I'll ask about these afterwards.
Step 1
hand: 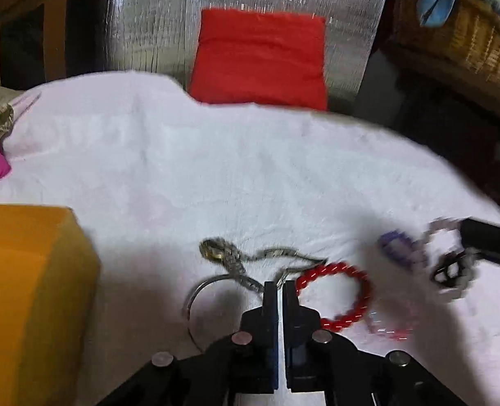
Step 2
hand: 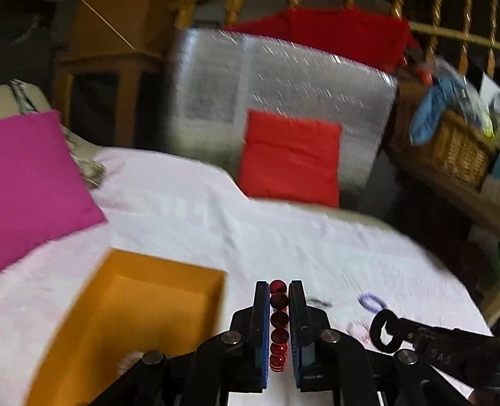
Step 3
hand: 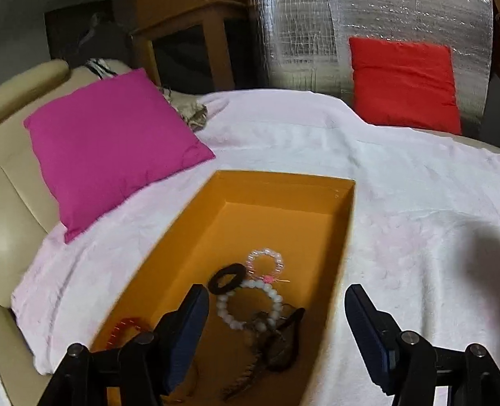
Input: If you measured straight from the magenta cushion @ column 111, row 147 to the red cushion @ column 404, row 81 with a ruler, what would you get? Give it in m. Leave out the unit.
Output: 0.891
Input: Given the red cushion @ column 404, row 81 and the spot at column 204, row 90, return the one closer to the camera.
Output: red cushion @ column 404, row 81
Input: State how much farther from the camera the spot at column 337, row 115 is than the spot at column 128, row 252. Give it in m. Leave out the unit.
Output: 0.217
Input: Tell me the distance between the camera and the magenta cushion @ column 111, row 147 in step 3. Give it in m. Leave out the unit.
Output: 0.476
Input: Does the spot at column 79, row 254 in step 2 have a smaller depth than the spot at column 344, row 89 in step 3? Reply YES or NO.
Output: YES
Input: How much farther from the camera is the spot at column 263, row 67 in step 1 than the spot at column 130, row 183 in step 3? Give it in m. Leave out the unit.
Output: 0.153
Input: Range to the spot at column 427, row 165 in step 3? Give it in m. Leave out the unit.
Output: 0.409
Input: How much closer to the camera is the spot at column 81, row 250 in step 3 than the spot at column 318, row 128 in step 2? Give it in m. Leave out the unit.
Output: 0.618
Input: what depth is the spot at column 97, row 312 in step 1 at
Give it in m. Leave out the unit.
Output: 0.150
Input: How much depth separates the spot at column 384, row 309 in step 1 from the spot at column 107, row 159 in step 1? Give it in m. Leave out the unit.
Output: 0.149
